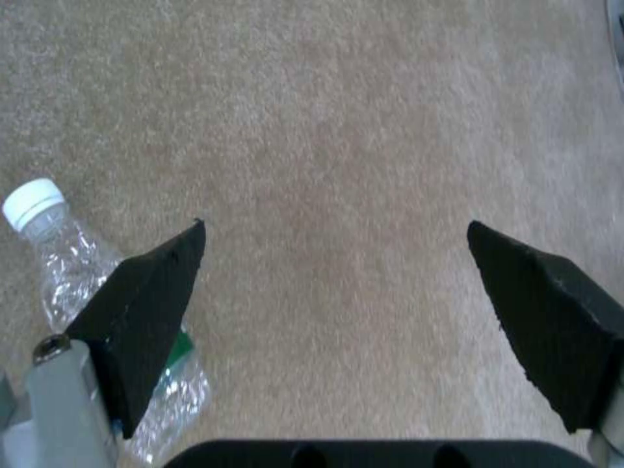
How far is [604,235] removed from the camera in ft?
1.885

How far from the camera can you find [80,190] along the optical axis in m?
0.261

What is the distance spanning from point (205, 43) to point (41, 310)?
0.225 metres

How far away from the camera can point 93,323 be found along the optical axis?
73 millimetres

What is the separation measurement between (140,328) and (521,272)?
10.7 centimetres

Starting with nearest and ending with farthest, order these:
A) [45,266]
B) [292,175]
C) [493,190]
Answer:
[45,266]
[292,175]
[493,190]

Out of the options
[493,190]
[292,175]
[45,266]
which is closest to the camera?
[45,266]

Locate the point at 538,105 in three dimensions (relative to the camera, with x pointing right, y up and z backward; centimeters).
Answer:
(37.9, 15.9, -52.7)

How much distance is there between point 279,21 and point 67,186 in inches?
9.47

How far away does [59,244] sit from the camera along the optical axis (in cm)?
23.9

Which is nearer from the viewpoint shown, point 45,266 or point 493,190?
point 45,266

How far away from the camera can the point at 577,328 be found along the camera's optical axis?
0.243 ft

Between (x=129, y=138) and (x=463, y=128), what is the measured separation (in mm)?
421

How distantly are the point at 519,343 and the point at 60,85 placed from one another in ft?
1.118

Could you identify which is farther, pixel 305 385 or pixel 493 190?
pixel 493 190

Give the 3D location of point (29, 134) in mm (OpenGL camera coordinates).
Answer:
(-226, 58, -250)

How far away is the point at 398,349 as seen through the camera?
37.6cm

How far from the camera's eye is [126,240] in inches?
10.65

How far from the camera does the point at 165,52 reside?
0.298 m

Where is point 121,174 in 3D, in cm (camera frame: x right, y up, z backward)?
(-16.7, 3.7, -27.4)

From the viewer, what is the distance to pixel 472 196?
44.8 centimetres

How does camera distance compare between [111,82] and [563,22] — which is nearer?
[111,82]

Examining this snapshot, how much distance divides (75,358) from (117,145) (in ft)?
0.834
